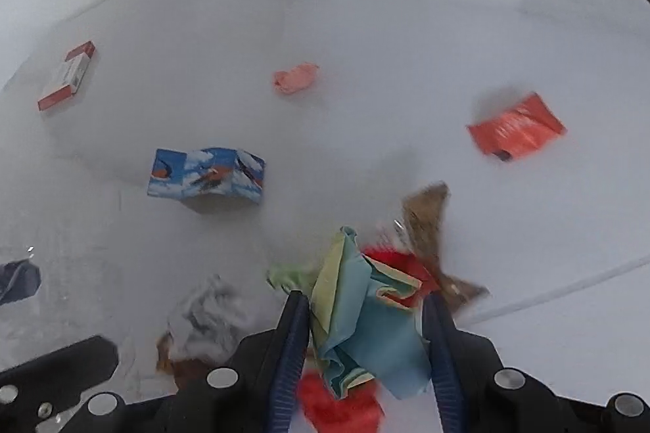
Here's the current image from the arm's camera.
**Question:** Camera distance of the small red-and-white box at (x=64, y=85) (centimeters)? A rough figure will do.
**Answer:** Looks like 49 centimeters.

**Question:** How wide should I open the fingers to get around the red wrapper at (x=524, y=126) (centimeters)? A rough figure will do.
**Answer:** Probably around 4 centimeters.

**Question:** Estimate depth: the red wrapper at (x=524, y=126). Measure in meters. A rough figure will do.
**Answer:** Approximately 0.32 meters.

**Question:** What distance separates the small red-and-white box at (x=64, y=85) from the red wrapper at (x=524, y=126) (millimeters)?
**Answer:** ~646 millimeters

